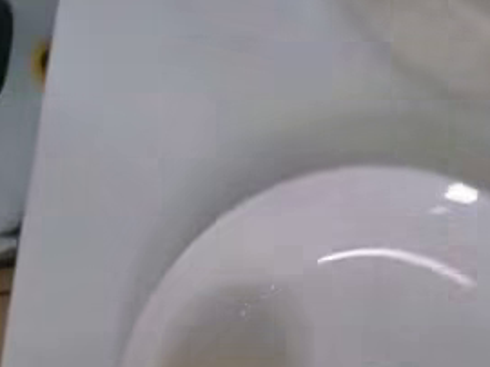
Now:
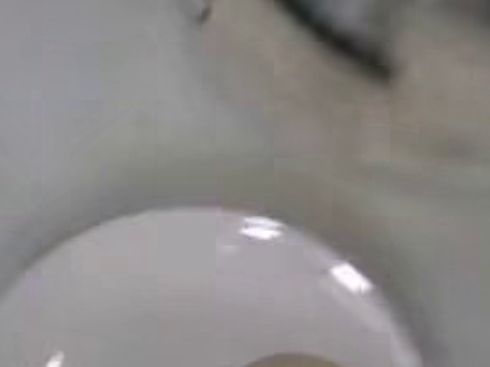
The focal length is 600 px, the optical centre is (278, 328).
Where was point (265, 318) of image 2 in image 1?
[438, 288]
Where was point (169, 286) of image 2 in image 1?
[334, 257]
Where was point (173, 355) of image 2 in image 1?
[340, 331]
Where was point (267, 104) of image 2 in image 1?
[429, 50]
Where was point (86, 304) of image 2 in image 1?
[249, 281]
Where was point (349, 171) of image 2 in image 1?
out of view
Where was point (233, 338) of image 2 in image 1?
[403, 311]
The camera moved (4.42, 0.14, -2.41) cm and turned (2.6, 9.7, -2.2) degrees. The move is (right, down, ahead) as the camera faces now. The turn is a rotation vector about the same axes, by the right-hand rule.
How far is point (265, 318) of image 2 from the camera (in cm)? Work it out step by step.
Same point in image 1: (438, 288)
Lens distortion: small
Corrected for the turn = (438, 288) rotated by (-2.6, -9.7, 2.2) degrees = (334, 320)
Disparity in x = 334 - 265 = 69 px
Pixels from centre = 334 - 278 = 56 px
Depth = (focal length * move right - pixels from centre * move ahead) / disparity = (600 * 4.42 - 56 * (-2.41)) / 69 = (2652 - (-134.96)) / 69 = 2786.96 / 69 = 40.4 cm
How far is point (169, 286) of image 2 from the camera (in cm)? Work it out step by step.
Same point in image 1: (334, 257)
Lens distortion: small
Corrected for the turn = (334, 257) rotated by (-2.6, -9.7, 2.2) degrees = (234, 285)
Disparity in x = 234 - 169 = 65 px
Pixels from centre = 234 - 278 = -44 px
Depth = (focal length * move right - pixels from centre * move ahead) / disparity = (600 * 4.42 - (-44) * (-2.41)) / 65 = (2652 - 106.04) / 65 = 2545.96 / 65 = 39.2 cm
